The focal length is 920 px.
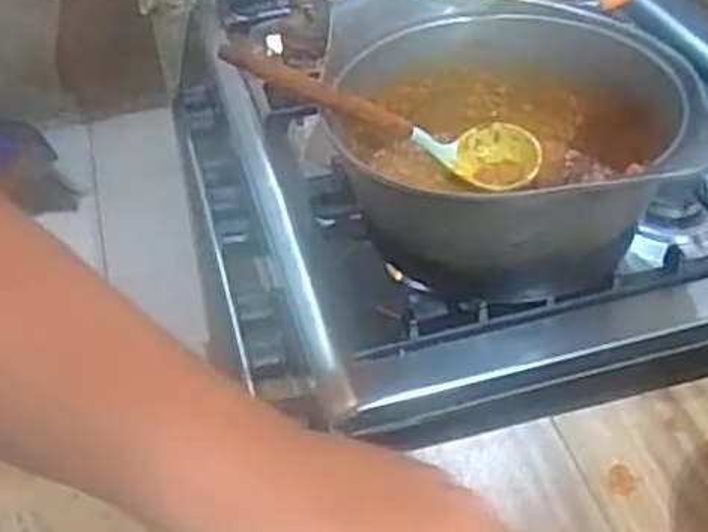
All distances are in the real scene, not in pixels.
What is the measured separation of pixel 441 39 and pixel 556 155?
157mm

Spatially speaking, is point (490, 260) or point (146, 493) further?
point (490, 260)

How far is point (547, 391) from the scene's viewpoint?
75.9 cm

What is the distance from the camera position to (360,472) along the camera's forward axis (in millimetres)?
379

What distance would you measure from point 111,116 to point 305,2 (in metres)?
1.453

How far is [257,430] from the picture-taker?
1.233 ft

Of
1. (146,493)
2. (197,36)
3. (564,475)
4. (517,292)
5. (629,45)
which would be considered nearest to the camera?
(146,493)

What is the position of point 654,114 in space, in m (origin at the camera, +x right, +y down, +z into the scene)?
(0.265, -0.133, 0.811)

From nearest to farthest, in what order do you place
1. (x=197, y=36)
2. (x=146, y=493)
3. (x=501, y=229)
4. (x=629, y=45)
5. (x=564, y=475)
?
(x=146, y=493) < (x=564, y=475) < (x=501, y=229) < (x=629, y=45) < (x=197, y=36)

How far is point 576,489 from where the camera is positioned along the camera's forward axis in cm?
58.4

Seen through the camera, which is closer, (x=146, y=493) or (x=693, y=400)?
(x=146, y=493)

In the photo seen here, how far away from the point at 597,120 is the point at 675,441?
34.2cm

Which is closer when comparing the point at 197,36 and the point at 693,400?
the point at 693,400

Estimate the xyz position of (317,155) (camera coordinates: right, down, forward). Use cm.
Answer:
(-3.8, -11.7, 96.8)

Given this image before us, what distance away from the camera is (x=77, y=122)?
2.531 meters

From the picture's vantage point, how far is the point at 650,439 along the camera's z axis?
60.8 centimetres

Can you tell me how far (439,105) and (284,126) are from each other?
0.200 m

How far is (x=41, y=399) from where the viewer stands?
0.380 meters

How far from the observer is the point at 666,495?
57.9 centimetres

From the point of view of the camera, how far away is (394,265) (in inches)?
31.66

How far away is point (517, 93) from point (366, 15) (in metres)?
0.172

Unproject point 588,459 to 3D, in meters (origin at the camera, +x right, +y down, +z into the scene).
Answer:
(0.151, 0.124, 0.598)

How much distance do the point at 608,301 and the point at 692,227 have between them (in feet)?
0.484
